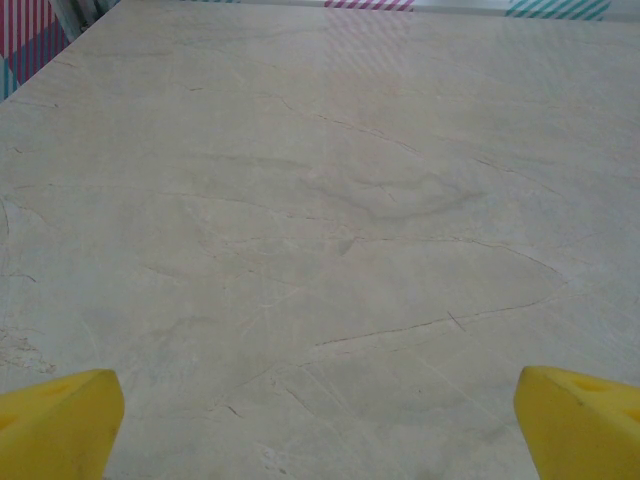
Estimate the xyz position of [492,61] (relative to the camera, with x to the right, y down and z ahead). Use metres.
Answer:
(0.140, -0.141, 0.305)

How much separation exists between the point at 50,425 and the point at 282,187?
0.165m

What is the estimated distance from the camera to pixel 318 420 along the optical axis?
143 millimetres

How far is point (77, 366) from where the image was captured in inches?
6.16

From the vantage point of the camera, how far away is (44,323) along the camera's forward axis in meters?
0.169

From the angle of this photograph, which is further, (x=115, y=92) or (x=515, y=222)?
(x=115, y=92)

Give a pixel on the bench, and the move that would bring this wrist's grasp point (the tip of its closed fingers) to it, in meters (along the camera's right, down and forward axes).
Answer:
(320, 200), offset (0.003, -0.057, 0.120)

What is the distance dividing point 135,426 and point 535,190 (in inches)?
8.78

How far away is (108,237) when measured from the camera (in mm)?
198

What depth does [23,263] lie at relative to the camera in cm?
18.9

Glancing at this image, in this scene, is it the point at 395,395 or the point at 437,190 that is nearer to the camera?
the point at 395,395

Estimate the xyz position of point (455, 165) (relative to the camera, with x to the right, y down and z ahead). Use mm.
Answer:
(83, -44, 229)

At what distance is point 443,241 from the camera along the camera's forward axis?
19.4 cm

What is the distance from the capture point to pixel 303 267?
0.607 feet

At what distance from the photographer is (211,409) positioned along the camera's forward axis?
0.146 m

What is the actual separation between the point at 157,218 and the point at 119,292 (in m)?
0.046

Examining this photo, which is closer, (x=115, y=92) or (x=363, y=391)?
(x=363, y=391)
